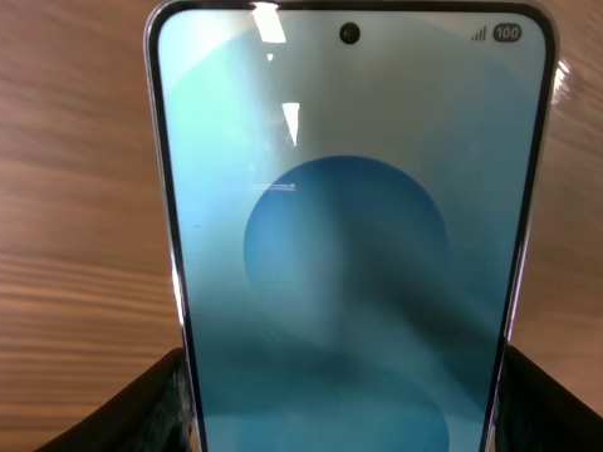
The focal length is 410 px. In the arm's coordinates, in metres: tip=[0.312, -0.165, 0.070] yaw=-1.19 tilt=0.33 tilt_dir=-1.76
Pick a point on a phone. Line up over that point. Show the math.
Phone: at (349, 112)
Going straight down, the gripper lands at: (339, 370)
Offset right in the image ≈ 0.005 m
Offset up in the image ≈ 0.057 m
Image right, in the arm's axes = (cos(yaw), sin(yaw)) = (cos(-1.19), sin(-1.19)) = (0.372, -0.928)
Image up, in the arm's axes = (-sin(yaw), cos(yaw)) = (0.928, 0.372)
Move = offset right × image right + offset up × image up = 0.005 × (0.372, -0.928) + 0.057 × (0.928, 0.372) = (0.055, 0.017) m
Target = tip + move = (0.312, -0.165) + (0.055, 0.017) = (0.367, -0.148) m
Distance to move = √(0.055² + 0.017²) = 0.058 m
Lined up to begin with (within 0.02 m)? 0.058 ≥ 0.02, so no
